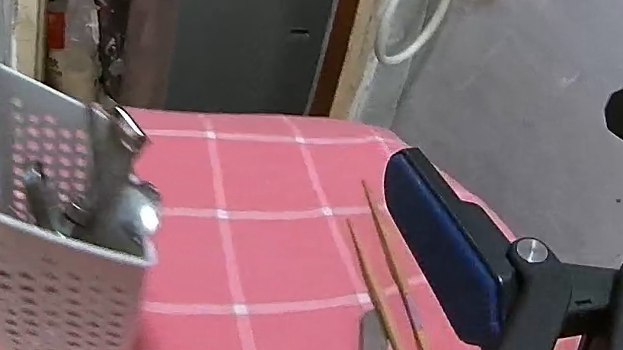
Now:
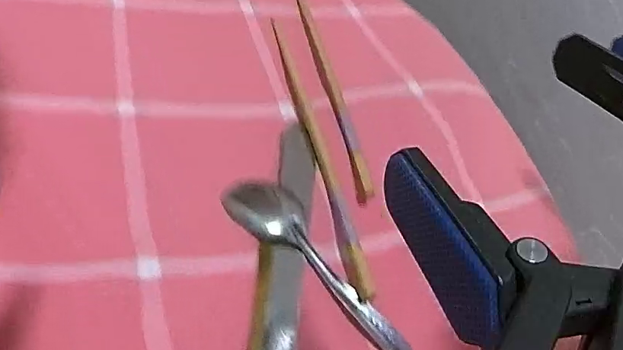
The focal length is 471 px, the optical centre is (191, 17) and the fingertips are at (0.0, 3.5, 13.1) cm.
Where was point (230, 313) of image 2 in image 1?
out of view
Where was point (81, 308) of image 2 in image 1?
out of view
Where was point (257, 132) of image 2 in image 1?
[342, 319]
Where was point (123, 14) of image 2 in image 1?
[227, 225]
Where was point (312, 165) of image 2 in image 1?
[385, 340]
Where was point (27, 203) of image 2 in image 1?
out of view
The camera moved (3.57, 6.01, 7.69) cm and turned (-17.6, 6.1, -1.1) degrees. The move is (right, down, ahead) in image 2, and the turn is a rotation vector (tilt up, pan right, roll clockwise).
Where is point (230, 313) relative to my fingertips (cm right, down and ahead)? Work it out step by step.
Same point in image 1: out of view, so can't triangulate
Depth ≈ 17.1 cm
Right of the camera ≈ 1.7 cm
Down from the camera ≈ 12.6 cm
From the fingertips = (right, down, depth) - fingertips = (1.7, 12.6, 17.1) - (0.0, 3.5, 13.1) = (1.7, 9.1, 4.0) cm
Between the fingers? no
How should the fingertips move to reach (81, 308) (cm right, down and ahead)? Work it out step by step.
Same point in image 1: out of view, so can't triangulate
Depth ≈ 16.0 cm
Right of the camera ≈ -4.5 cm
Down from the camera ≈ 11.8 cm
From the fingertips = (right, down, depth) - fingertips = (-4.5, 11.8, 16.0) - (0.0, 3.5, 13.1) = (-4.5, 8.3, 2.9) cm
Between the fingers? no
